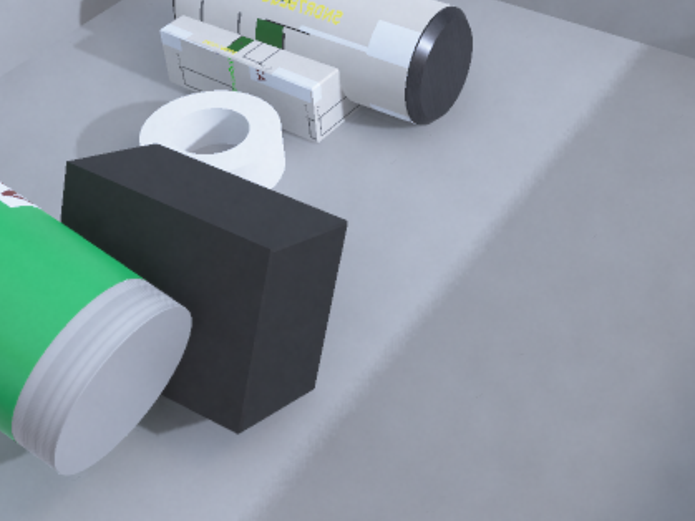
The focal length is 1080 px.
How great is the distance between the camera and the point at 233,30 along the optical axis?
1.600 ft

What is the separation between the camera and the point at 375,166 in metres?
0.460

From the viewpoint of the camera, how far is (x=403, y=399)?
0.368 m

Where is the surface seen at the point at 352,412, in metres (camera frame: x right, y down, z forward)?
(0.002, 0.051, 0.365)

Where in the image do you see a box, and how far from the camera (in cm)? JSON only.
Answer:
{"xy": [218, 269], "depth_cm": 32.9}

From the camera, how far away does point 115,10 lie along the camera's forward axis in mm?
564

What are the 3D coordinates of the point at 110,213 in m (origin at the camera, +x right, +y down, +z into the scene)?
(-0.074, -0.015, 0.347)

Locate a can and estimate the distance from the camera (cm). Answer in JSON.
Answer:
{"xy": [334, 24], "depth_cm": 45.9}

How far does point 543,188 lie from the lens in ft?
1.455

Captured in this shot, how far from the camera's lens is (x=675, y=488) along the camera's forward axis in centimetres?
33.4

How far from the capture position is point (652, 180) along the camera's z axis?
443mm

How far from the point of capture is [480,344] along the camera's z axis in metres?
0.383
